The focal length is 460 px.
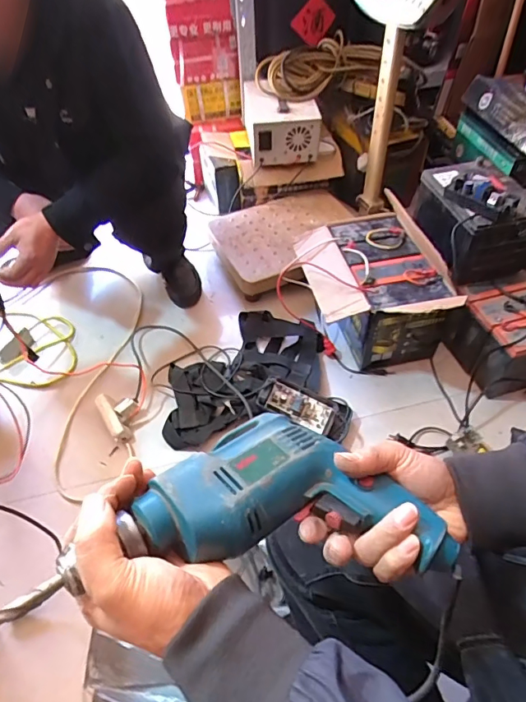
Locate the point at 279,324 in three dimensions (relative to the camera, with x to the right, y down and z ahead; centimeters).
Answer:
(3.9, -6.5, 111.7)

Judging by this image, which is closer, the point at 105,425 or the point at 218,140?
the point at 105,425

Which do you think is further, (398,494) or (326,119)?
(326,119)

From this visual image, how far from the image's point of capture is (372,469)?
35.4 cm

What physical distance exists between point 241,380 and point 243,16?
3.131 feet

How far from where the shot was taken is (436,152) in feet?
4.656

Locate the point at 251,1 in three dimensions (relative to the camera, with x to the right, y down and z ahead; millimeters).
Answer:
(-30, -880, 1150)

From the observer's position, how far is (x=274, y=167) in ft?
4.353

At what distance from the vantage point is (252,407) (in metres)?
1.004

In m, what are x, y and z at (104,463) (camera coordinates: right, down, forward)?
(-0.334, 0.237, 0.964)

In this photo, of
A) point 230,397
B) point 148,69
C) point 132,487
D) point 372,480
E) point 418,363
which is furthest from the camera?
point 418,363

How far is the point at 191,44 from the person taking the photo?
126.0 cm

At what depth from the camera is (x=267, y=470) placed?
1.137ft

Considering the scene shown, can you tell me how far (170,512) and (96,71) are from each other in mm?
771

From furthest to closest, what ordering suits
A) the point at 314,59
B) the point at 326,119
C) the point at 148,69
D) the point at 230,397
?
the point at 326,119 → the point at 314,59 → the point at 230,397 → the point at 148,69

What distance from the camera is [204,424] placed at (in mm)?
980

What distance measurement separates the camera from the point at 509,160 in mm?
1101

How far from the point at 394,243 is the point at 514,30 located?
0.992 m

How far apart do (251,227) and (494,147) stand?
644 millimetres

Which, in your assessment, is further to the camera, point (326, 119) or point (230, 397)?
point (326, 119)

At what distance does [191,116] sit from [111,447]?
3.487 ft

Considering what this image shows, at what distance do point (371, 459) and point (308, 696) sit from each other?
160mm

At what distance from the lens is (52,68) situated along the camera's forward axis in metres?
0.745
